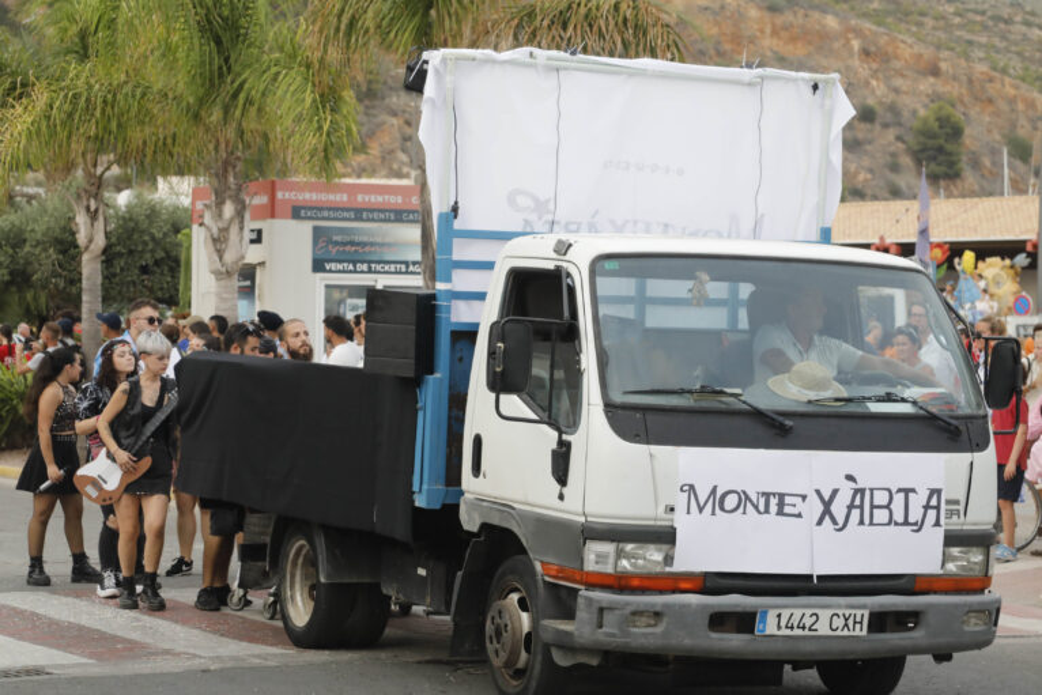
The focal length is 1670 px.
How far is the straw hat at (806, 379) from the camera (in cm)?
707.0
